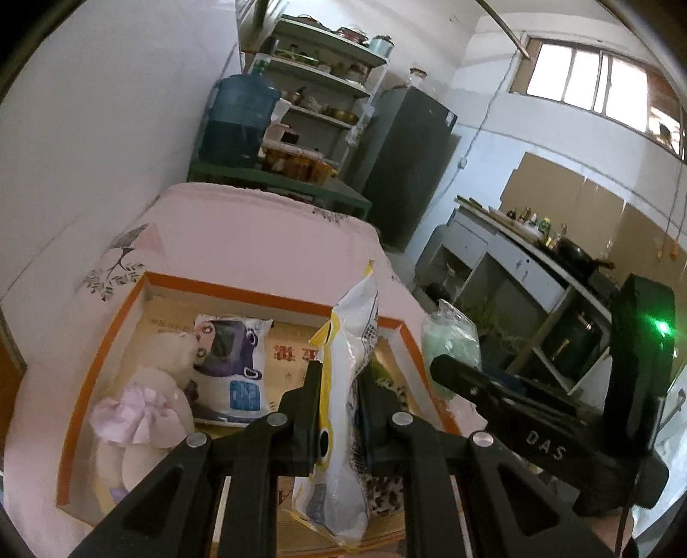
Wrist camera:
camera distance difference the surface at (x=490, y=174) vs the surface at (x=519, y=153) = 27.5 cm.
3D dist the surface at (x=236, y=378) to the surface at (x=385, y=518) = 15.2 cm.
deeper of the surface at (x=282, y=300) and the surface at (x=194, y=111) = The surface at (x=194, y=111).
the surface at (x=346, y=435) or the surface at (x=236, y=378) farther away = The surface at (x=236, y=378).
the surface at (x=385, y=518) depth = 14.3 cm.
